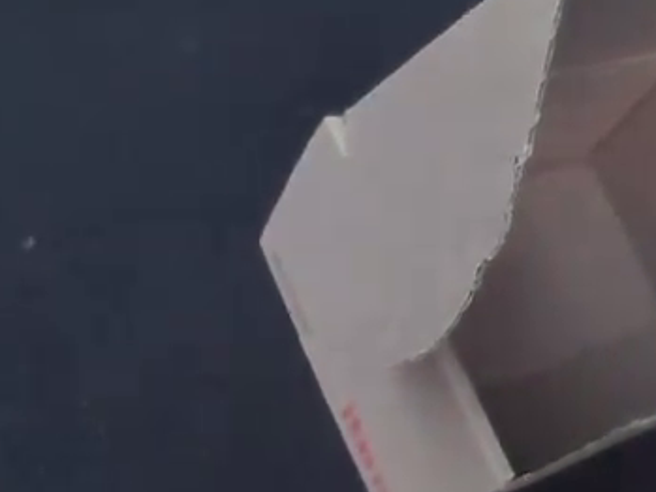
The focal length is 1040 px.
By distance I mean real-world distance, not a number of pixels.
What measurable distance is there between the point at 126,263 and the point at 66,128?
63mm

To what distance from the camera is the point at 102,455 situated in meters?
0.346

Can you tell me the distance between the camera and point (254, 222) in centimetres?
40.6

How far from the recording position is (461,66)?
0.247 meters

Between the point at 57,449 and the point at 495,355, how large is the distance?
0.177 meters

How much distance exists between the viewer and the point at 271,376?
0.379m

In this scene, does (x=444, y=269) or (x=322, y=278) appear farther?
(x=322, y=278)

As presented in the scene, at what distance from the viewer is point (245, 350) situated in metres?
0.380

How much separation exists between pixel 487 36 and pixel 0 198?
216mm

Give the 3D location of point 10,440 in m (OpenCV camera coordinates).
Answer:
(-0.109, 0.067, 0.337)

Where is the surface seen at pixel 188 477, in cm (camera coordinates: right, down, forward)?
(-4.8, 8.1, 35.2)

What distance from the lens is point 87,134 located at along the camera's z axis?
400 millimetres

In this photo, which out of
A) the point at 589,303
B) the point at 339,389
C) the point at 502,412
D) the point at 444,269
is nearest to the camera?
the point at 444,269

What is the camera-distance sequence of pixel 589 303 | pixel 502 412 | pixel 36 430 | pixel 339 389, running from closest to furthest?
pixel 36 430
pixel 339 389
pixel 502 412
pixel 589 303

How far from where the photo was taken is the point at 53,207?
1.251 feet

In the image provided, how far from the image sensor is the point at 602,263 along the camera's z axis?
1.471 ft

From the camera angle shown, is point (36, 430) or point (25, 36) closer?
point (36, 430)

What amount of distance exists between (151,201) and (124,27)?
8.6 cm

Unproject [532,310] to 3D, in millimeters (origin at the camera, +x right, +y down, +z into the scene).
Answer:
(85, 27, 426)

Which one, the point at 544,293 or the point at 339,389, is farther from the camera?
the point at 544,293

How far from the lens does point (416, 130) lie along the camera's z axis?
0.880 ft

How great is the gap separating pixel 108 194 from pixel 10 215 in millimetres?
40

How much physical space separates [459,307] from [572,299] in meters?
0.229
